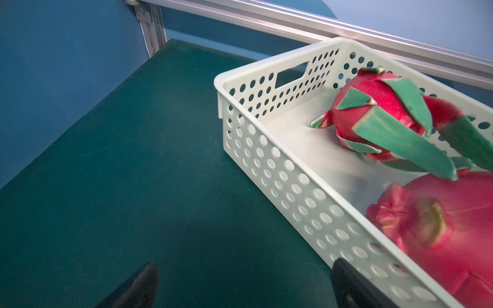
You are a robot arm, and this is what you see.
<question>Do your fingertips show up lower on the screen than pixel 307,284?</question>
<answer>no</answer>
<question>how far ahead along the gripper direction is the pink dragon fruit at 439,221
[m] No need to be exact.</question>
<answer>about 0.03 meters</answer>
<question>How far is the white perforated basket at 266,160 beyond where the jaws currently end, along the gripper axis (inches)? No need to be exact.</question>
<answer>about 3 inches</answer>
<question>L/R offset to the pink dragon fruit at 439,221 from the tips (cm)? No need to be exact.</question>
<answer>14 centimeters right</answer>
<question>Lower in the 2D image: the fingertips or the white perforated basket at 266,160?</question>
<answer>the fingertips</answer>
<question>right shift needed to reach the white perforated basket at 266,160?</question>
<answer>yes</answer>
